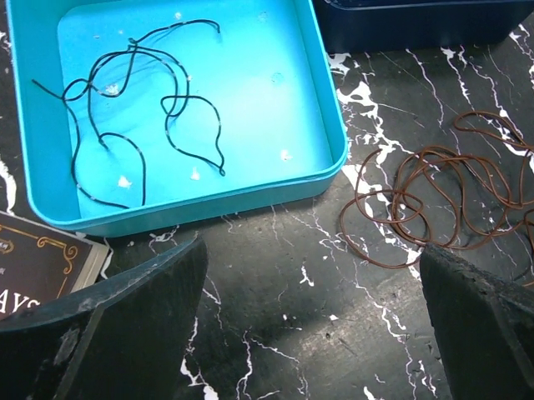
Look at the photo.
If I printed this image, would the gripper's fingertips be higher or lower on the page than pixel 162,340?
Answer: higher
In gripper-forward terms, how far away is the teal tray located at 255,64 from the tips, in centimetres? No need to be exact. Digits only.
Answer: 18
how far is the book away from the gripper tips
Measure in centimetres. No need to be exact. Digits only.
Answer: 20
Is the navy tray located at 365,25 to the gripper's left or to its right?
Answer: right
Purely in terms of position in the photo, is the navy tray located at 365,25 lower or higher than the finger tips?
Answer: higher
